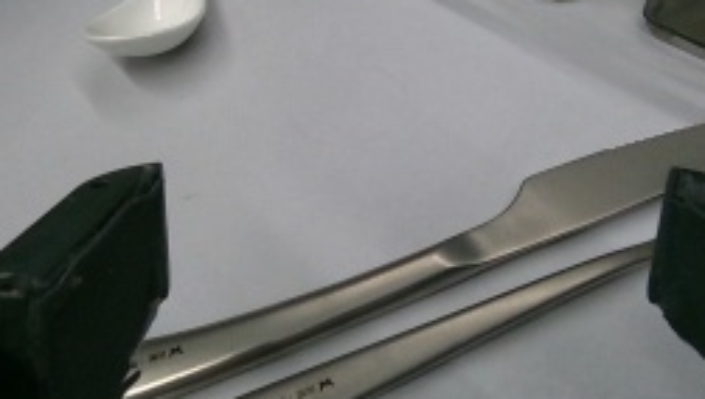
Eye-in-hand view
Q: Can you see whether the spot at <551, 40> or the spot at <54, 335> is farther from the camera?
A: the spot at <551, 40>
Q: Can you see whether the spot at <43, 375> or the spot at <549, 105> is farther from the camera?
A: the spot at <549, 105>
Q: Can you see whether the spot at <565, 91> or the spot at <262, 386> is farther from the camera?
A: the spot at <565, 91>
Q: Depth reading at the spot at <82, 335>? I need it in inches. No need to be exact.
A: about 3 inches
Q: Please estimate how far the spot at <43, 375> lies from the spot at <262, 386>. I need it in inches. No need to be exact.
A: about 3 inches
